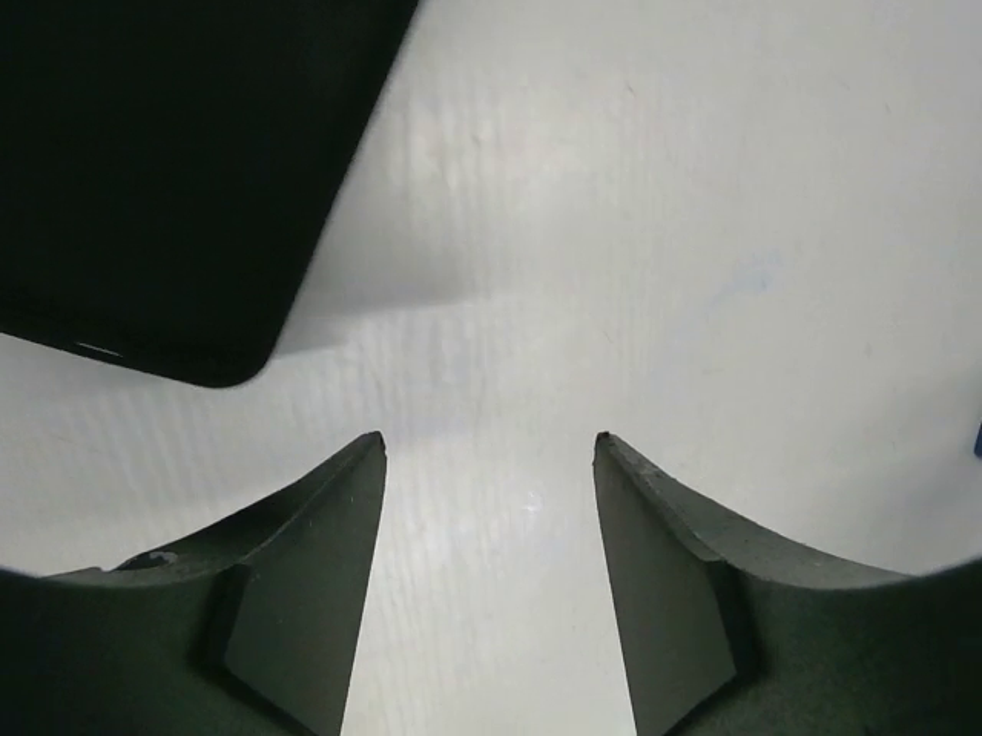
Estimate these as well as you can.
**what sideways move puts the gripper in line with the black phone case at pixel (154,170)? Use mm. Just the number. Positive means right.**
-78

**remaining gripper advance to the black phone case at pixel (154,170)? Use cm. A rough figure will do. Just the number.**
4

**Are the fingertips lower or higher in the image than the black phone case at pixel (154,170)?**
lower

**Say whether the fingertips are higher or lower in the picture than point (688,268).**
lower

